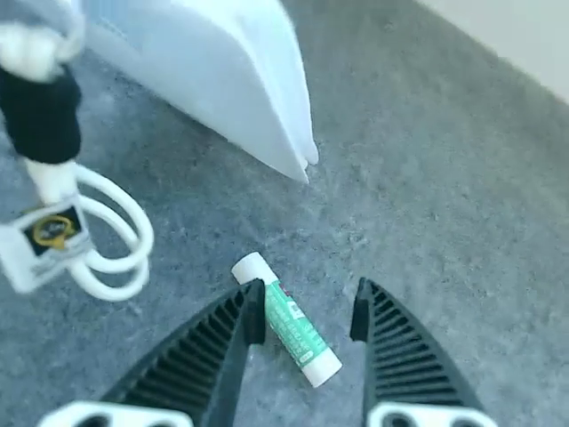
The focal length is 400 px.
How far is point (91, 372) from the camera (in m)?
0.206
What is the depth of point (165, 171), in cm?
26.9
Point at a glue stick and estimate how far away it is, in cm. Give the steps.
Location: (286, 332)
Endpoints: (241, 260), (330, 378)
Size in the image = sqrt((330 - 241)**2 + (378 - 260)**2) = 148 px
Physical size ~ 8.2 cm
Distance from the camera = focal length * physical size / size in the image = 400 * 8.2 / 148 = 22.2 cm
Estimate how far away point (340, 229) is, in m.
0.275
